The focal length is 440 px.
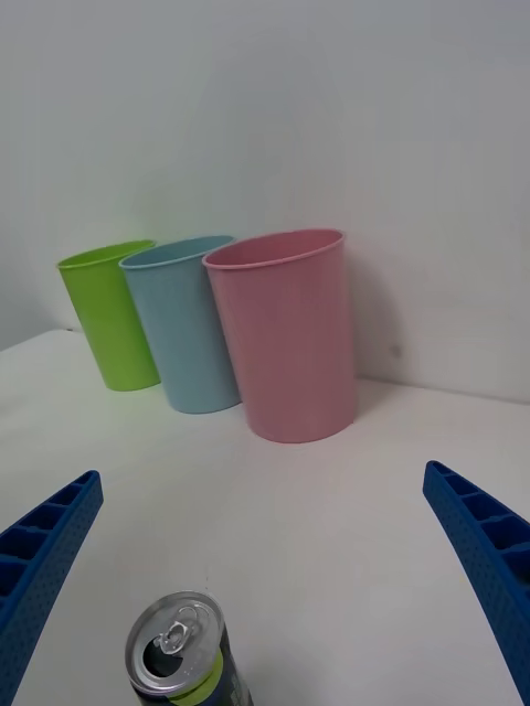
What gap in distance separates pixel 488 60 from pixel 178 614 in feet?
1.685

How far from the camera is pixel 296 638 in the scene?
1.018 feet

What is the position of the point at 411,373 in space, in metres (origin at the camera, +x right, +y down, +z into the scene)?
(0.203, 0.023, 0.584)

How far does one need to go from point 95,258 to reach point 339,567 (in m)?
0.645

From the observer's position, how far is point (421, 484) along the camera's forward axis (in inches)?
16.66

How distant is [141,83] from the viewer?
0.646 m

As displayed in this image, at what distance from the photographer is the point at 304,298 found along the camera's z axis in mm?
442

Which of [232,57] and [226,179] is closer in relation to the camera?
[232,57]

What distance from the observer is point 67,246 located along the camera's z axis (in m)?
0.976

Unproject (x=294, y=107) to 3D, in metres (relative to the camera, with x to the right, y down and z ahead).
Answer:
(0.041, -0.303, 0.524)

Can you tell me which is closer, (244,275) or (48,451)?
(244,275)

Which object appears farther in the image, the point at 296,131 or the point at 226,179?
the point at 226,179

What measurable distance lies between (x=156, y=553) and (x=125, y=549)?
0.110 feet

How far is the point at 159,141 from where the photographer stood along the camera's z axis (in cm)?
67.6

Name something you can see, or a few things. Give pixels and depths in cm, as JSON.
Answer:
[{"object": "can", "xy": [183, 663], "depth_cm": 21.0}]

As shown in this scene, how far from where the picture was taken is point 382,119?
47.1 centimetres

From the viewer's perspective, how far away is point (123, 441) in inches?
23.34

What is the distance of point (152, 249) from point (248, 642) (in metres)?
0.526
